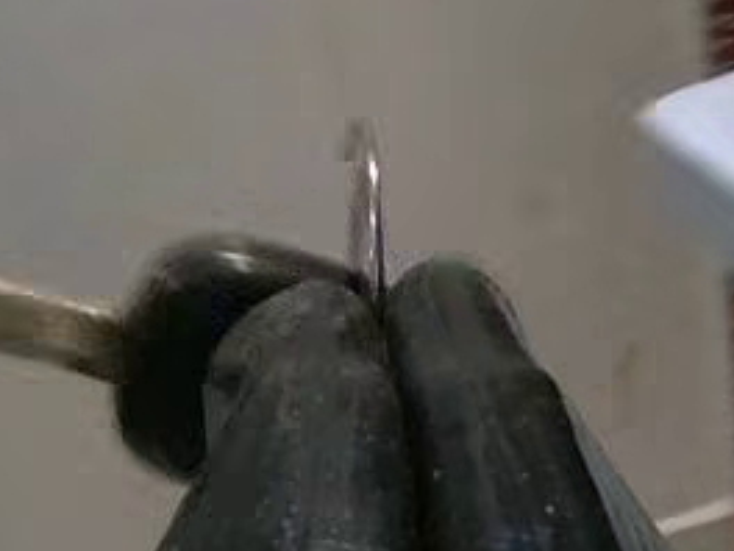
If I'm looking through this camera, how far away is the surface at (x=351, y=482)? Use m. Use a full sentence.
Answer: The surface at (x=351, y=482) sits 0.064 meters from the camera.
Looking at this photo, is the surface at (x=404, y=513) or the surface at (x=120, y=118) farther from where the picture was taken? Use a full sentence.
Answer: Between the surface at (x=120, y=118) and the surface at (x=404, y=513), the one that lies farther from the camera is the surface at (x=120, y=118).
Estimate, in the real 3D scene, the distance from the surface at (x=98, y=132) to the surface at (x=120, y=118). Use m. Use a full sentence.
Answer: The surface at (x=98, y=132) and the surface at (x=120, y=118) sit about 0.021 meters from each other.
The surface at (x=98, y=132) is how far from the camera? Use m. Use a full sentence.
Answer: From where the picture was taken, the surface at (x=98, y=132) is about 0.873 meters away.
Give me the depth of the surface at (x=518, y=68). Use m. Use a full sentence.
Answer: The distance between the lens and the surface at (x=518, y=68) is 0.907 meters.
